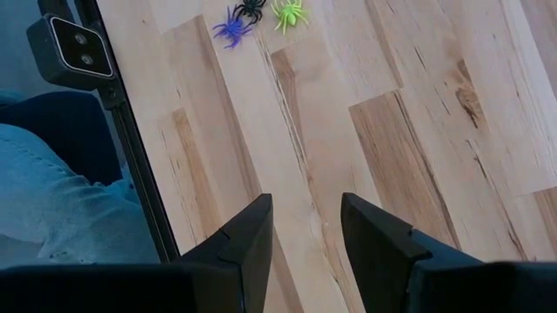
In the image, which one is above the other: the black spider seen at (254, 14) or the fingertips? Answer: The black spider seen at (254, 14) appears above the fingertips in the image.
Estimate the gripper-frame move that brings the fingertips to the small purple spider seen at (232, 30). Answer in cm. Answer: In the end effector's frame, the offset from the fingertips to the small purple spider seen at (232, 30) is 5.4cm to the left, 7.2cm up and 16.5cm forward.
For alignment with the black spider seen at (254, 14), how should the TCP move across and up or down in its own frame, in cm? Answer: The in-plane displacement from the gripper axis to the black spider seen at (254, 14) amounts to 3.5cm to the left and 8.4cm up.
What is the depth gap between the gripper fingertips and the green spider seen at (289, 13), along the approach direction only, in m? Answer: 0.156m.
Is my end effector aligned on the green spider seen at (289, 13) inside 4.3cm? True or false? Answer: False
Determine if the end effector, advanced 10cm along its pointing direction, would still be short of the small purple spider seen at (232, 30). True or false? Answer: True
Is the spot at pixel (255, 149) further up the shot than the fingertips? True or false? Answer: True.
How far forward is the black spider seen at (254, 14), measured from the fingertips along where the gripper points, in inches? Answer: Approximately 6.5in.
